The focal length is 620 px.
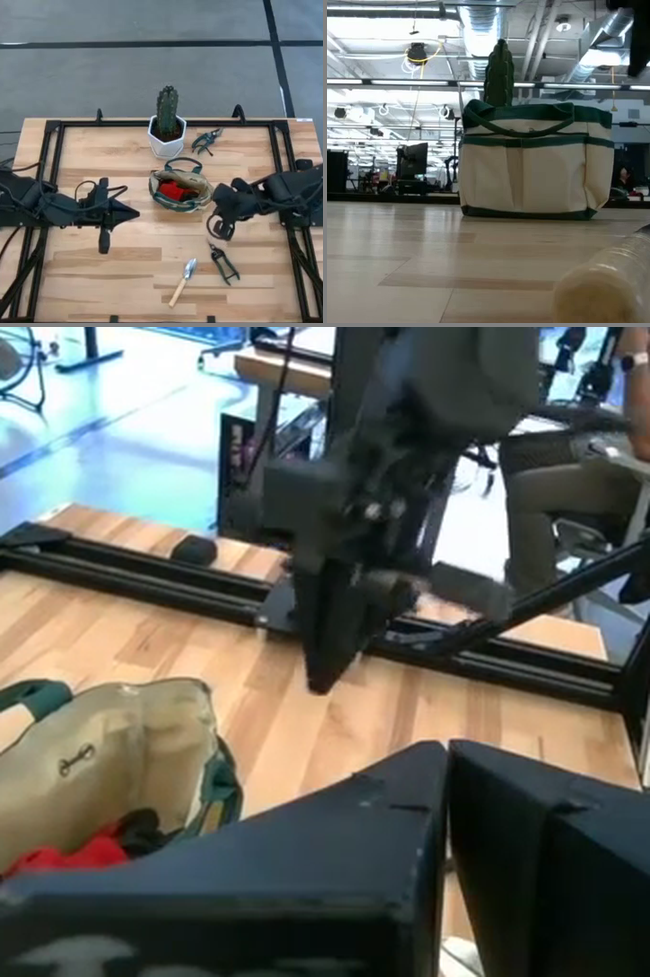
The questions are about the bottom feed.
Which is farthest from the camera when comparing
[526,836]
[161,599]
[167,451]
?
[167,451]

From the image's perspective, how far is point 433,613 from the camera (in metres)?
0.786

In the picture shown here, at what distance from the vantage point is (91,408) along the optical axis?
3.737m

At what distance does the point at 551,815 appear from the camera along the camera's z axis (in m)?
0.062

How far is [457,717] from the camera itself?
632mm

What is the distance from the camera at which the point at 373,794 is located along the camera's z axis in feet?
0.229

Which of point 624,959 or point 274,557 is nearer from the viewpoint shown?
point 624,959

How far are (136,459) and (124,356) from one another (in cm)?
189.8

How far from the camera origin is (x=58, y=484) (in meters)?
2.915

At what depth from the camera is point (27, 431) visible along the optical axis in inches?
131.98

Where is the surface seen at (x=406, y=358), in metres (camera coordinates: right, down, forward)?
(0.039, -0.138, 0.291)

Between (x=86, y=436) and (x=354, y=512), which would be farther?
(x=86, y=436)

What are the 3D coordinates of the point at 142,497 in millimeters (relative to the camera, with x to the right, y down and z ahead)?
(-810, -691, 2895)

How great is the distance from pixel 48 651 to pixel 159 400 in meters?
3.817

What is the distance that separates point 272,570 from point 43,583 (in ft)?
0.866

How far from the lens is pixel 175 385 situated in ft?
14.191

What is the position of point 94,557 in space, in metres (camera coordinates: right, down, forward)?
(-0.271, -0.112, 0.770)

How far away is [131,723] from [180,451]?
3248 mm

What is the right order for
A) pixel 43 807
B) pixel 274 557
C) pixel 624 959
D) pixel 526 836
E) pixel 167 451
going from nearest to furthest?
pixel 624 959 → pixel 526 836 → pixel 43 807 → pixel 274 557 → pixel 167 451

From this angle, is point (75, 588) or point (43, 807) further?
point (75, 588)

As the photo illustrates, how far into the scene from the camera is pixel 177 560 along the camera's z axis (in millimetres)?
780

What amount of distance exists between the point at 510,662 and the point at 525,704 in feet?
0.186

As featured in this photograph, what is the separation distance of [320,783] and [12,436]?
10.951 ft
